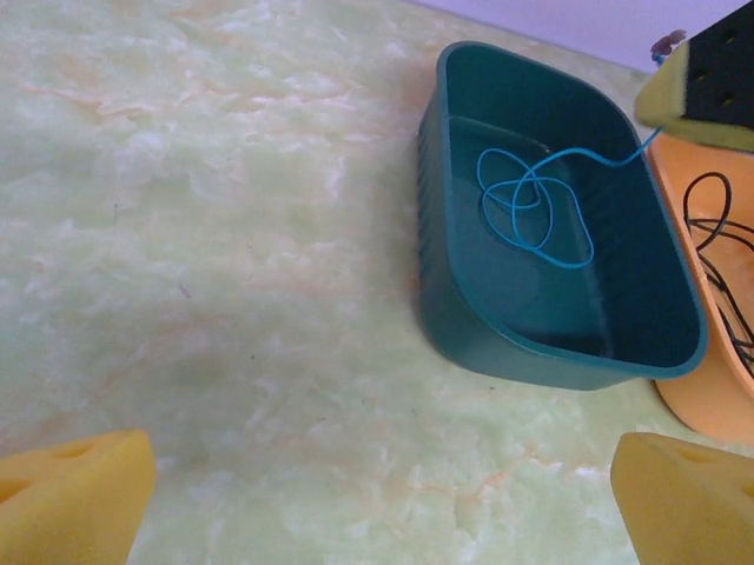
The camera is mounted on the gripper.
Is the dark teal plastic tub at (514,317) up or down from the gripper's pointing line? Down.
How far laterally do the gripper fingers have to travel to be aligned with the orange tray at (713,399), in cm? 19.5 centimeters to the right.
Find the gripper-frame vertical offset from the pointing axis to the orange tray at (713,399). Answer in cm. 12.0 centimeters down.
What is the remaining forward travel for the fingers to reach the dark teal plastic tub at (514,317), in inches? Around 7.2 inches.
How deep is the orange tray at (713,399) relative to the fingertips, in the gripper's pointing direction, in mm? Around 138 millimeters.
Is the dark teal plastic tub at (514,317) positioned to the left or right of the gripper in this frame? Right.
